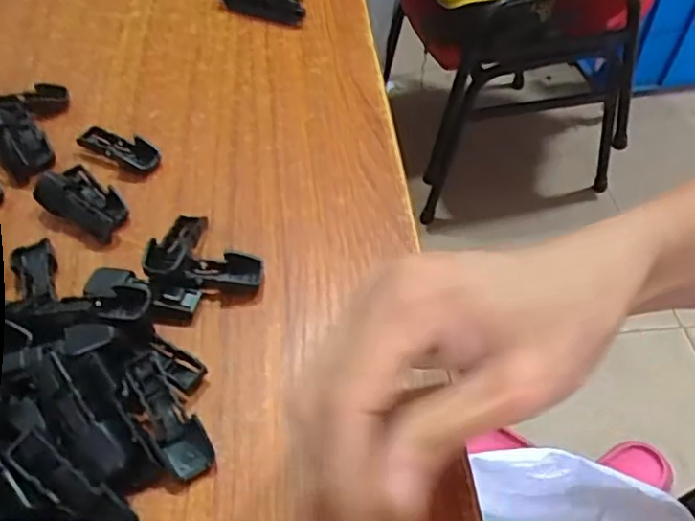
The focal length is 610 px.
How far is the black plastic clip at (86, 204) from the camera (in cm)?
31.3
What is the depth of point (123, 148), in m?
0.339
